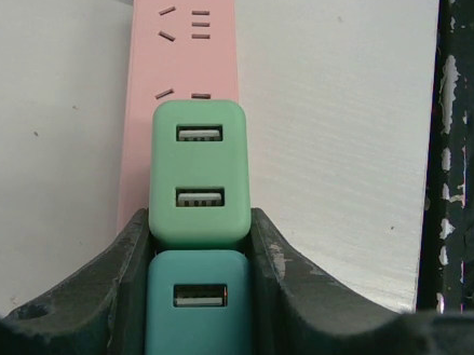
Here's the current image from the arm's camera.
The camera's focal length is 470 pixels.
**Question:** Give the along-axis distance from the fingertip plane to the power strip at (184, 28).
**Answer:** 8.7 centimeters

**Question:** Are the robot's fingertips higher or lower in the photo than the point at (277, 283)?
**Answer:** higher

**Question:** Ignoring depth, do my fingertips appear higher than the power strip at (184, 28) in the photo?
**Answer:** no

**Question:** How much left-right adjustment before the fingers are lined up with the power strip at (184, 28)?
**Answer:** left by 0.8 centimeters

